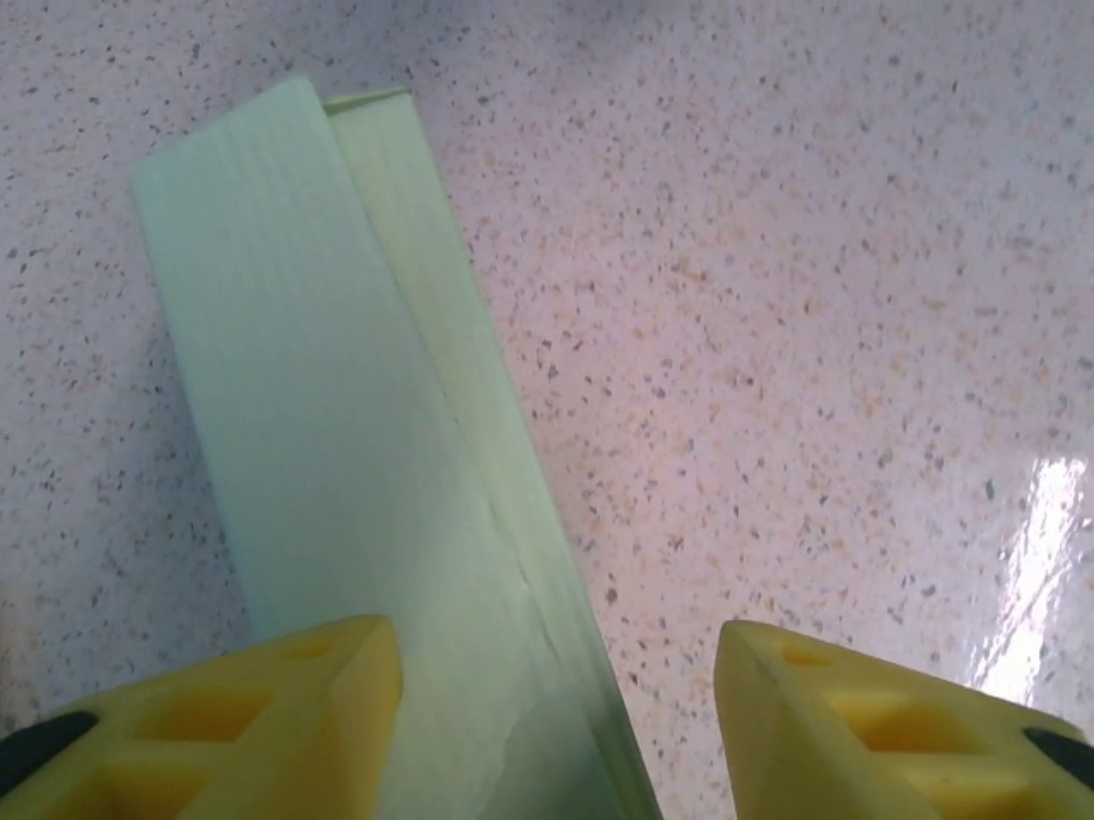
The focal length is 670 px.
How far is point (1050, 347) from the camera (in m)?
0.19
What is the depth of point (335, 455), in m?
0.10
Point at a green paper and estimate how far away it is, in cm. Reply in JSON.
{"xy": [382, 487], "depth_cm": 9.9}
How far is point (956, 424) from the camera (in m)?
0.19
